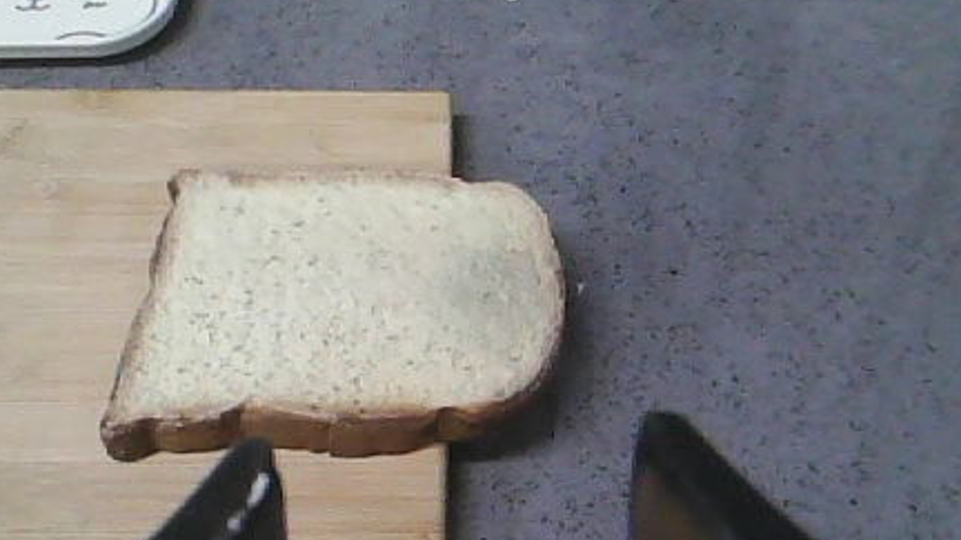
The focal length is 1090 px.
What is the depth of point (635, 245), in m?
0.41
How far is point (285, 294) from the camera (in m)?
0.36
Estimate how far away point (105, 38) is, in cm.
48.2
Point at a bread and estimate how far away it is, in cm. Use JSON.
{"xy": [350, 314], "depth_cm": 35.2}
